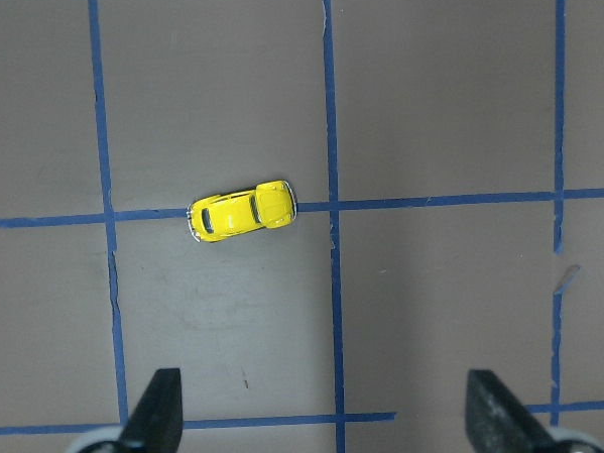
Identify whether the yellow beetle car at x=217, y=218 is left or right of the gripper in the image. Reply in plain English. The yellow beetle car at x=217, y=218 lies to the gripper's left.
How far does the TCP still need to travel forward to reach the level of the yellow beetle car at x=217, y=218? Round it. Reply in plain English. To be level with the yellow beetle car at x=217, y=218, the gripper must still advance 0.32m.
